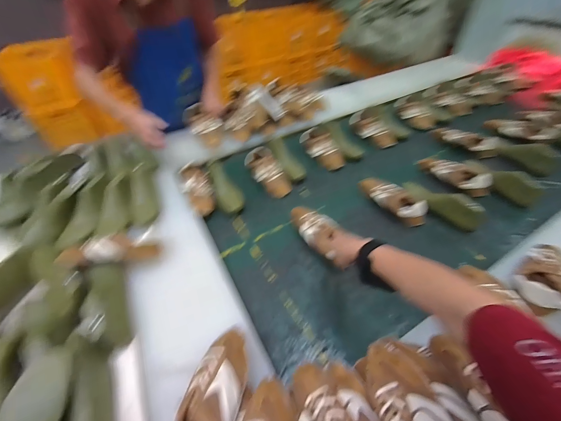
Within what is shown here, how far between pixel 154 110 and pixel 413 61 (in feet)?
5.210

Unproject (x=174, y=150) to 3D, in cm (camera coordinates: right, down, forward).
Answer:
(-44.1, -24.9, 104.8)

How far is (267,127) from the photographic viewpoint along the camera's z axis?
111.0 cm

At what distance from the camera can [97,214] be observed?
74.7 centimetres

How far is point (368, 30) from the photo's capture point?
1.586 m

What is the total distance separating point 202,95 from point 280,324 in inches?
36.38

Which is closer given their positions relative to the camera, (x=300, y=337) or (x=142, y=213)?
(x=300, y=337)

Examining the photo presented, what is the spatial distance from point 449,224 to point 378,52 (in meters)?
1.387

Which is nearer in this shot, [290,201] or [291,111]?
[290,201]

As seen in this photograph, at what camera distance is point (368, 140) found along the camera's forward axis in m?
1.130

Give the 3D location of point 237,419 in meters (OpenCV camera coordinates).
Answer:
(-0.068, 0.328, 0.397)

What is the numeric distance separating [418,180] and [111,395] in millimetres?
1148

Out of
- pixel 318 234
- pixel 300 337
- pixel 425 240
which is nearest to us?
pixel 300 337

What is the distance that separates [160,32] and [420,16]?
156.9cm

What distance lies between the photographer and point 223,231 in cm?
77.8

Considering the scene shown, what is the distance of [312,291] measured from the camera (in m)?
0.653

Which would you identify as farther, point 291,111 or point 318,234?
point 291,111

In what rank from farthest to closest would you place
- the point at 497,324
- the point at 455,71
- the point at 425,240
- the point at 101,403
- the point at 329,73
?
the point at 329,73, the point at 455,71, the point at 425,240, the point at 101,403, the point at 497,324

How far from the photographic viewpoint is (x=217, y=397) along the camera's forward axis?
398 millimetres

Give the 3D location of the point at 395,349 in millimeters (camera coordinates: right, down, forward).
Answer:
(185, 223, 405)

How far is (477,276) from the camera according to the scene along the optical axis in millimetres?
595

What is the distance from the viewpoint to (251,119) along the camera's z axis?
3.500 feet

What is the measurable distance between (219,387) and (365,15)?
1958 mm
